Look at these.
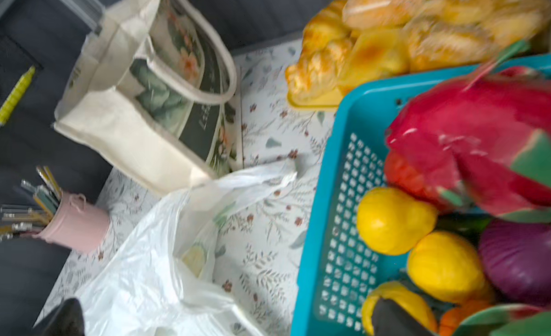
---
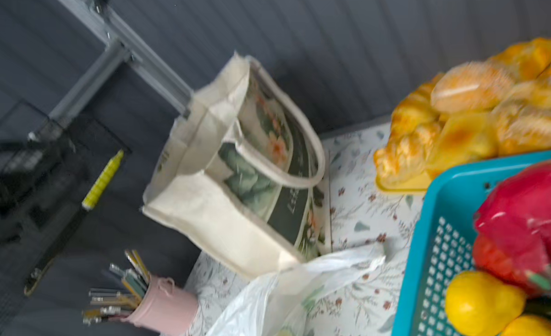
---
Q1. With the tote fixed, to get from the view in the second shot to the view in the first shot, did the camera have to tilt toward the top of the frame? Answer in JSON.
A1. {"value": "no"}

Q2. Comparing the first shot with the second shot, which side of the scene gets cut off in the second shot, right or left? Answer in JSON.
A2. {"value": "right"}

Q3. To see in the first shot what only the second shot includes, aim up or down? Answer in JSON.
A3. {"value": "up"}

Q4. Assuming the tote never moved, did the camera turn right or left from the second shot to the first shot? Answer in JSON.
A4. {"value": "right"}

